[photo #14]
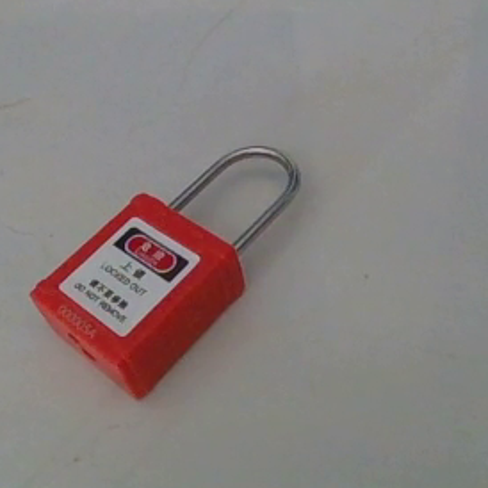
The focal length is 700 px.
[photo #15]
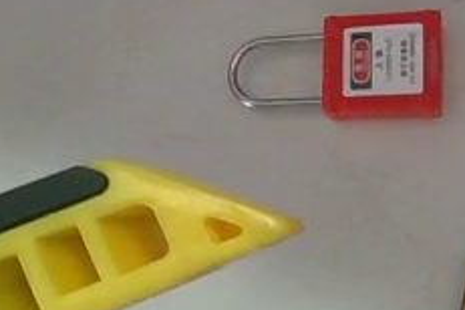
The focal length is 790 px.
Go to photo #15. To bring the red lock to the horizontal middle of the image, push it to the left.
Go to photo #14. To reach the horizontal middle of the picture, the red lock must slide right.
